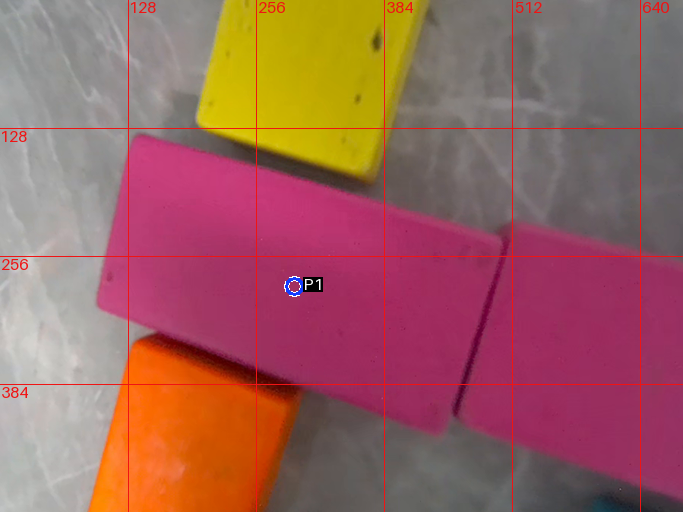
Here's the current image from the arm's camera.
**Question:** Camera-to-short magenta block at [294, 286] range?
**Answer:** From where the picture was taken, the short magenta block at [294, 286] is about 77 mm away.

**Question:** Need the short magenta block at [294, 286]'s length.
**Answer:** The span of the short magenta block at [294, 286] along its longest direction is 58 mm.

